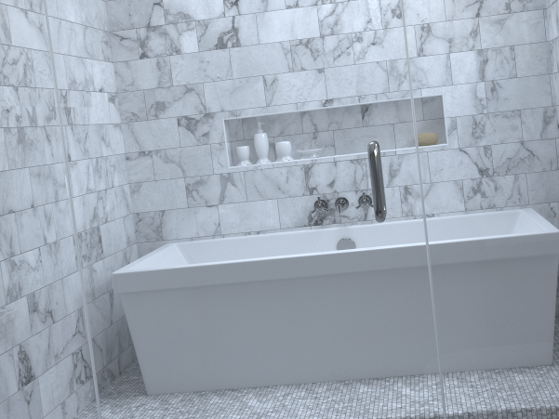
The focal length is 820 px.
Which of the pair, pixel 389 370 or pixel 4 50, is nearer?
pixel 389 370

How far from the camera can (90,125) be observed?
5.97m

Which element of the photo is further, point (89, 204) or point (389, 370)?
point (89, 204)

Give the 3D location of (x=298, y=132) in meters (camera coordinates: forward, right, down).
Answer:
(6.12, 0.14, -0.58)

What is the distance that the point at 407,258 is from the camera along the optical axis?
4.97m

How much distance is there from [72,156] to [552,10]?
366cm

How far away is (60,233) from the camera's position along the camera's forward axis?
5.38 m

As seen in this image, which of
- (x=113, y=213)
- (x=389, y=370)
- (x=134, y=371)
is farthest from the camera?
(x=113, y=213)

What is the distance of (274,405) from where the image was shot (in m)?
4.67

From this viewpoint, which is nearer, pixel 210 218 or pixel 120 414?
pixel 120 414

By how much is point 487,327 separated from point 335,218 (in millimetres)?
1397

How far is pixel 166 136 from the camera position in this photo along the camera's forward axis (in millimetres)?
6192

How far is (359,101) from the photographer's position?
604 centimetres

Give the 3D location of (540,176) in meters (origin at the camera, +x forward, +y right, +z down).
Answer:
(5.87, 1.89, -0.23)

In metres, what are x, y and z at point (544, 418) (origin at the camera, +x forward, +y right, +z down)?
(4.47, 1.44, 1.14)

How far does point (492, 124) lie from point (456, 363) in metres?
1.95

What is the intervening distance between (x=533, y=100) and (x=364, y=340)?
93.7 inches

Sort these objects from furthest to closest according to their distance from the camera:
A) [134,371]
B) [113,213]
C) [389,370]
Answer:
[113,213] → [134,371] → [389,370]

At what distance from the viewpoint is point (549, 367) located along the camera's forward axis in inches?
193

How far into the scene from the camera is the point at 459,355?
16.0ft

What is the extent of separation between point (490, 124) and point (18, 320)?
3482mm

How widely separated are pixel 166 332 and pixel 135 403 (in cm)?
45

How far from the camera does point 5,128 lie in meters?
5.35
